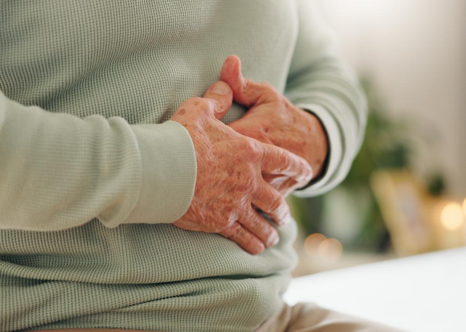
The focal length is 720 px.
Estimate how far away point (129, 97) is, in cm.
68.7
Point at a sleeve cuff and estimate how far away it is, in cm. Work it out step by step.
Pixel: (164, 173)
Opposite edges: (159, 223), (169, 121)
Apparent size = sqrt((169 - 159)^2 + (223 - 121)^2) = 102 px
True size ≈ 9.0 cm
Distance = focal length * true size / apparent size = 720 * 9.0 / 102 = 63.5 cm
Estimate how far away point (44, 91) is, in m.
0.665
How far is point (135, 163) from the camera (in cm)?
60.1
